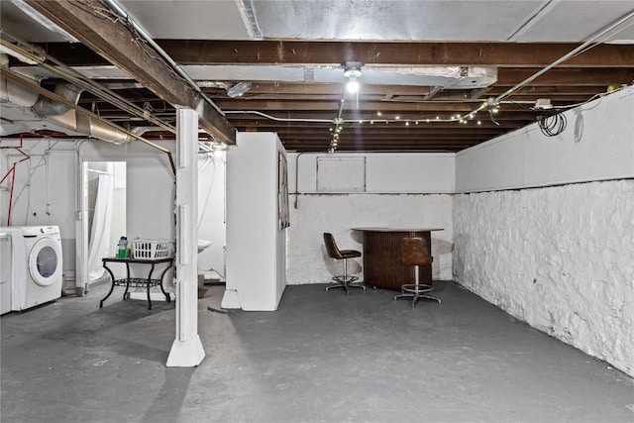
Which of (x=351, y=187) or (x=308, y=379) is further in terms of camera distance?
(x=351, y=187)

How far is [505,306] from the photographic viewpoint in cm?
470

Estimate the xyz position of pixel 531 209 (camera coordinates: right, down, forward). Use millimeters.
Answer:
(2289, -21, 4223)

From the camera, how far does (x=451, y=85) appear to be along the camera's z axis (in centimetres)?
289

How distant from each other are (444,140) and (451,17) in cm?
377

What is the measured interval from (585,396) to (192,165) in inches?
126

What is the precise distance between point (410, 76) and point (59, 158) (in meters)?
5.29

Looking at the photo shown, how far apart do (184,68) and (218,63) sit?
262 millimetres

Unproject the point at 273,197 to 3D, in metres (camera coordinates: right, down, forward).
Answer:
(-0.52, -0.17, 4.73)

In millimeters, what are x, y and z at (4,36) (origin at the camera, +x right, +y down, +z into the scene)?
(-1666, -935, 2109)

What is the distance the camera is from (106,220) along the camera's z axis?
267 inches

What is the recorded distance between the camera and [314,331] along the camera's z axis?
3.94 metres

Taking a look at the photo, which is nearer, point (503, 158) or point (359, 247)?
point (503, 158)

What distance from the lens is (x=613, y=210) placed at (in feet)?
9.98

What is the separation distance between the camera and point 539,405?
2438mm

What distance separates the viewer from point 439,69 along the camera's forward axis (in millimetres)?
2625

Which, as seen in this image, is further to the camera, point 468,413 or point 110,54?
point 468,413

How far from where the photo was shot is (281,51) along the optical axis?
8.17 feet

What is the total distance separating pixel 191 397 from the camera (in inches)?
101

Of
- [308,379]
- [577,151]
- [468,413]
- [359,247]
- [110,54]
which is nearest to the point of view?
[110,54]

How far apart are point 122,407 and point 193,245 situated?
1.20 m

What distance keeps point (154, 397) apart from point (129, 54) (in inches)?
81.7

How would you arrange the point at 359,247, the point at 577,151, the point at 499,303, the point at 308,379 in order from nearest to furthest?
the point at 308,379, the point at 577,151, the point at 499,303, the point at 359,247
